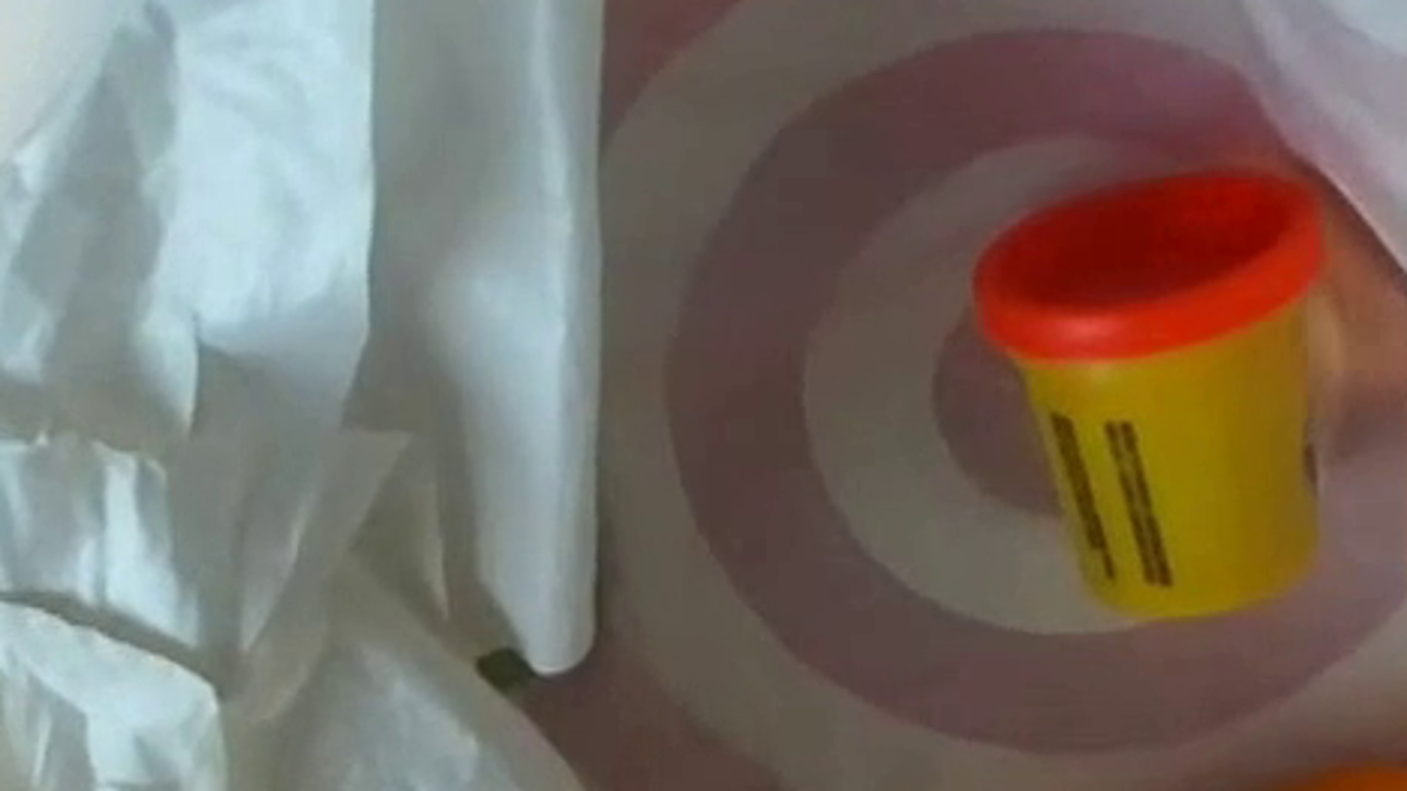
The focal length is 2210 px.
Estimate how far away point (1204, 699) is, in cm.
38.4
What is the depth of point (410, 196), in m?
0.27
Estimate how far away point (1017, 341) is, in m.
0.32
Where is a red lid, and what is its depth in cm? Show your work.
Location: (1152, 266)
Edges: (975, 300), (1321, 237)
Size in pixels = √((1321 - 975)² + (300 - 237)²) = 352 px
Physical size ≈ 5.0 cm
Depth = focal length × physical size / size in pixels = 2210 × 5.0 / 352 = 31.4 cm
